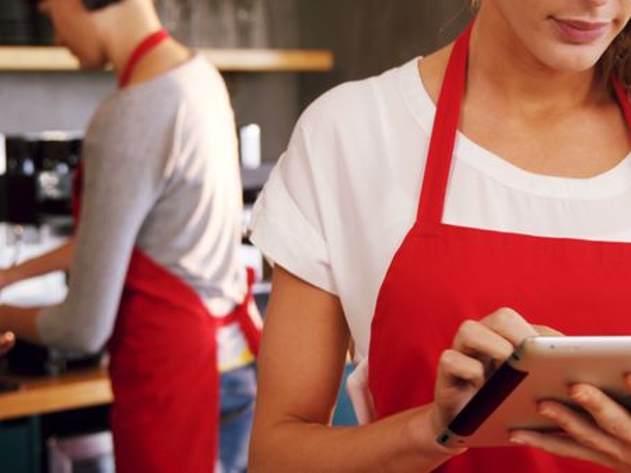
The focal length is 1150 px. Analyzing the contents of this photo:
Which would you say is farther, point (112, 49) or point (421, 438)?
point (112, 49)

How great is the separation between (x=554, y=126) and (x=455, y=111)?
0.40 ft

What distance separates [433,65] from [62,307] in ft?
4.21

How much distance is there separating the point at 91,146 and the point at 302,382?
3.89 feet

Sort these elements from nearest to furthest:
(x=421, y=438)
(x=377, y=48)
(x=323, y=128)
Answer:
1. (x=421, y=438)
2. (x=323, y=128)
3. (x=377, y=48)

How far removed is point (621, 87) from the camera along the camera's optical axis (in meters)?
1.32

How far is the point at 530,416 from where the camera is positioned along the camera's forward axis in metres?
0.98

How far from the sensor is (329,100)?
124cm

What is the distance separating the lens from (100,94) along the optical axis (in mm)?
3841

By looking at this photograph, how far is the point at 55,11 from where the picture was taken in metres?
2.44

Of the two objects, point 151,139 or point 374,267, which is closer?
point 374,267

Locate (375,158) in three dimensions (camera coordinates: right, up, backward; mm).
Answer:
(64, 82, -1213)

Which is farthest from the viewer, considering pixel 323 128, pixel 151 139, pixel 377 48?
pixel 377 48

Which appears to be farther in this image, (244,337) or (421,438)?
(244,337)

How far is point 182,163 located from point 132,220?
152mm

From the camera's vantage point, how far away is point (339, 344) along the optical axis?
1205mm

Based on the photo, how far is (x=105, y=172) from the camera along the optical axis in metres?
2.20

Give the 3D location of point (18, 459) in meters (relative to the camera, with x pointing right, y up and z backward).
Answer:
(-0.68, -0.51, -2.66)

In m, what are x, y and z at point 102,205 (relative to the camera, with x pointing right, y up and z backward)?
(-0.40, 0.06, -2.19)

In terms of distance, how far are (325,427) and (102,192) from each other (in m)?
1.14

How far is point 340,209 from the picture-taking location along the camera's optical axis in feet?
3.96

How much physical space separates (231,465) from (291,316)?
1.47m

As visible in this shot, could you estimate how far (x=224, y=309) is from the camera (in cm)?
244
